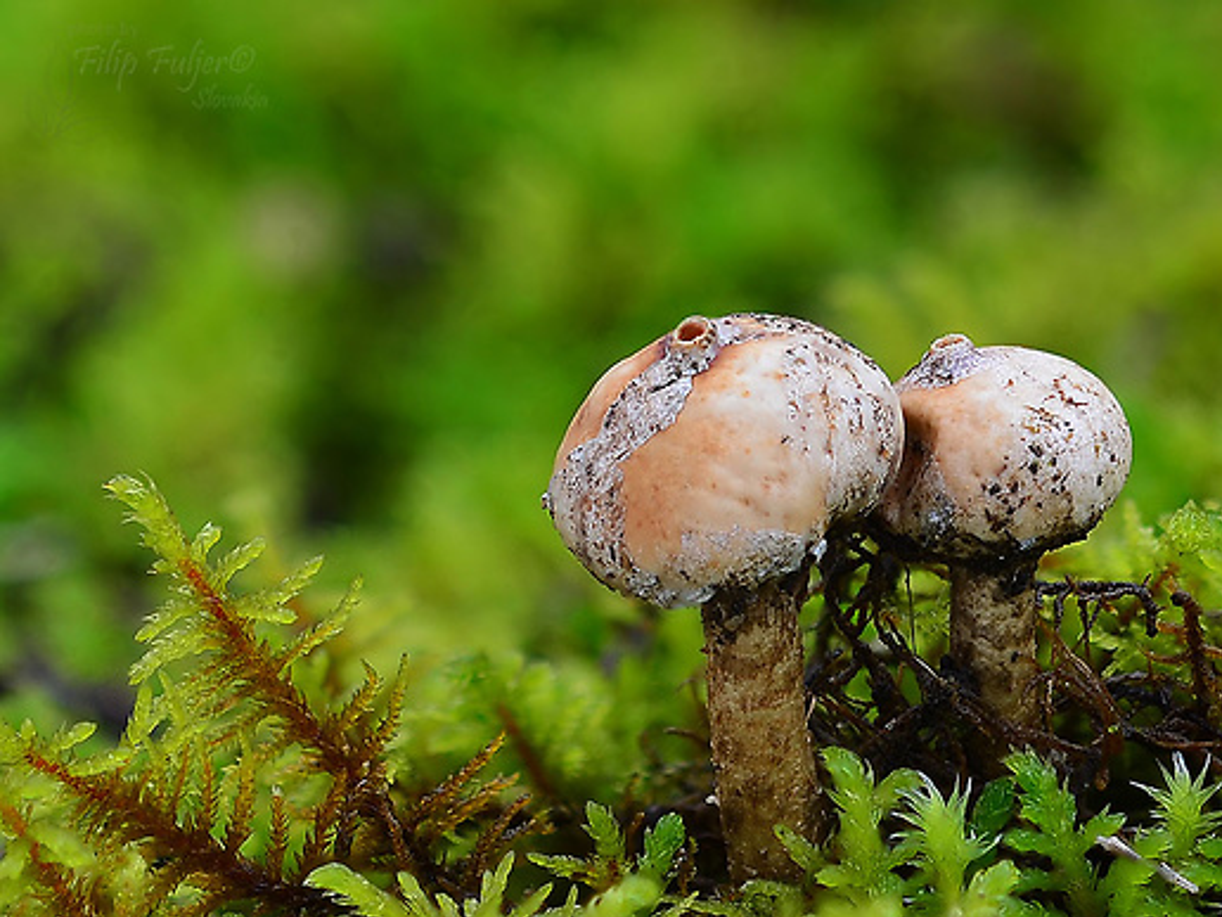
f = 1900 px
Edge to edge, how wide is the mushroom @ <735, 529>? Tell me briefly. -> The real-world width of the mushroom @ <735, 529> is close to 0.9 cm.
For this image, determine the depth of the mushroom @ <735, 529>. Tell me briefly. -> Relative to the camera, the mushroom @ <735, 529> sits at a depth of 5.2 cm.
